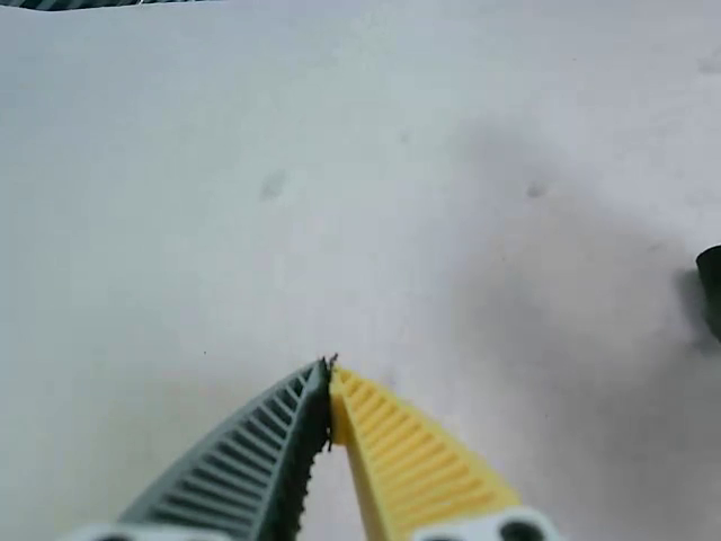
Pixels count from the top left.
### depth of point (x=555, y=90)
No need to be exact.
It's about 30 centimeters away.

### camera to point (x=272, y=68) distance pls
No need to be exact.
That's 35 centimeters.

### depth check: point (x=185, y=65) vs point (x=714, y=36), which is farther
The more distant is point (x=185, y=65).

